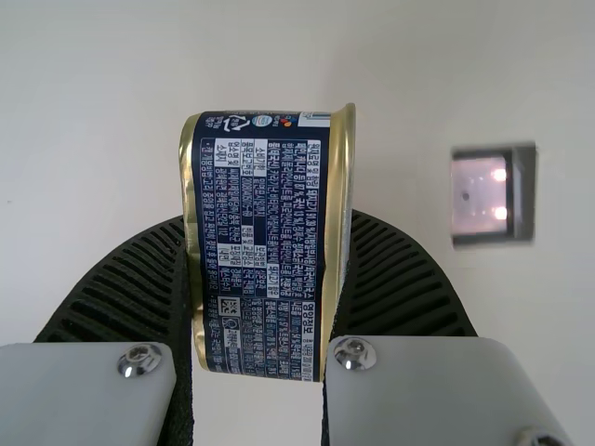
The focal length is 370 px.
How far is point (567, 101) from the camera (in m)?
0.217
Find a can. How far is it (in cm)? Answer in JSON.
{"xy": [267, 176], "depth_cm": 9.6}
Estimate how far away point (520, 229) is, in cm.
23.0
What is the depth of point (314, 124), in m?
0.093
